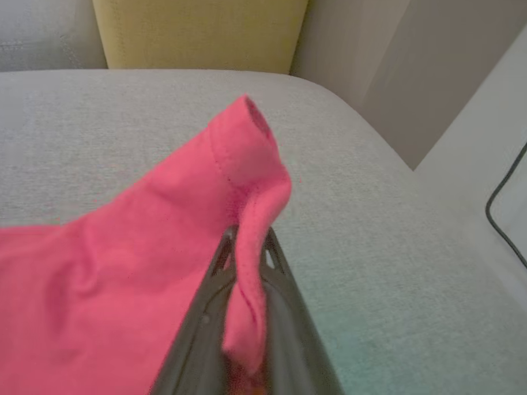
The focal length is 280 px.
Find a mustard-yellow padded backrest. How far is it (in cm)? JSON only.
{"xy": [176, 23], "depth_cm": 38.1}
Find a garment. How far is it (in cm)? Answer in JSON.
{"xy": [27, 309], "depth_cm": 12.0}
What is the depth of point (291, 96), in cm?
31.7
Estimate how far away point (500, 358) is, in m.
0.161
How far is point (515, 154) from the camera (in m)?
0.431
